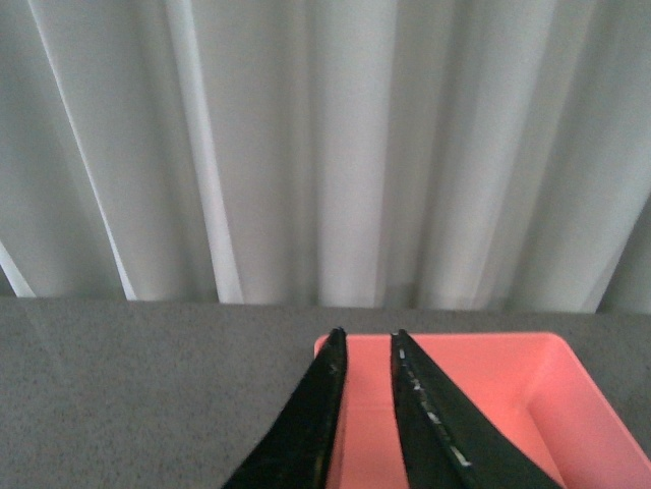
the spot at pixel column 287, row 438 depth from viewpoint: 6.4cm
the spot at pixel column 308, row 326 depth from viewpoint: 57.8cm
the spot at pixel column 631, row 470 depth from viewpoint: 30.4cm
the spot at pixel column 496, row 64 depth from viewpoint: 41.1cm
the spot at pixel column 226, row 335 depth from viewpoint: 55.8cm
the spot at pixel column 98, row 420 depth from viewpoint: 44.2cm
